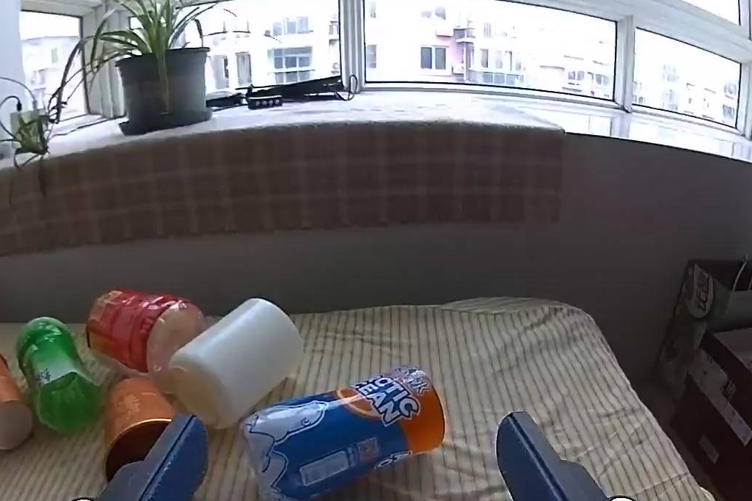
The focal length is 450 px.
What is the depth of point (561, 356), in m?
0.397
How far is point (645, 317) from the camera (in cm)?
65.4
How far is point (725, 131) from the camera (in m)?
1.184
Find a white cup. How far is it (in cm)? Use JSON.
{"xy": [241, 360], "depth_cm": 32.2}
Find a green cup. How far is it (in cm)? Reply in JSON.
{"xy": [57, 375], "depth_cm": 30.4}
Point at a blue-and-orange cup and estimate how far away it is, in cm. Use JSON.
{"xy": [343, 441], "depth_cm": 25.8}
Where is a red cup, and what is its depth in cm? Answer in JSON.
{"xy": [134, 327], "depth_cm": 33.2}
